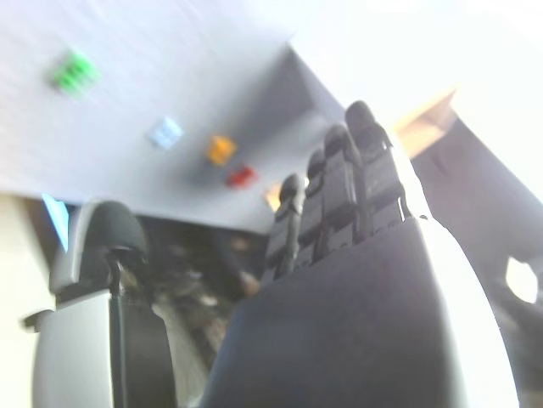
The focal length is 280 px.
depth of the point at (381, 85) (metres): 0.311
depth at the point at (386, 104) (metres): 0.307
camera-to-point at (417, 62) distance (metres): 0.304
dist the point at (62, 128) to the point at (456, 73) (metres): 0.412
